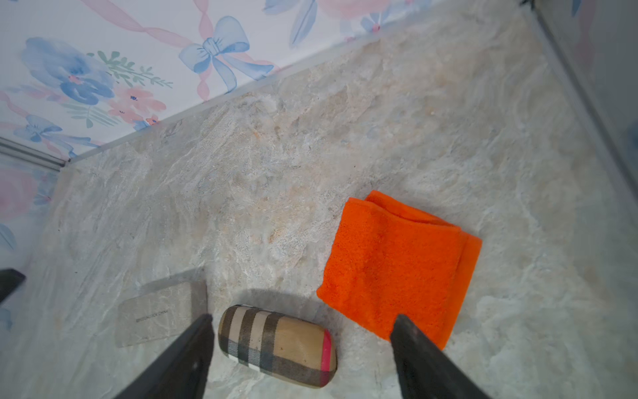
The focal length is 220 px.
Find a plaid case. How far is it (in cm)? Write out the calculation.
Location: (284, 346)
Edges: (218, 327), (336, 363)
Size in pixels = sqrt((336 - 218)^2 + (363 - 327)^2) = 123 px
Actual size: about 16.1 cm
Depth = focal length * actual size / size in pixels = 220 * 16.1 / 123 = 28.8 cm
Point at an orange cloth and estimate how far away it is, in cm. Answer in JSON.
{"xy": [399, 266], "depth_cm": 25.4}
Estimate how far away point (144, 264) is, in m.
0.436
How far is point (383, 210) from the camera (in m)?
0.265
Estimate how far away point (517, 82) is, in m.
0.285
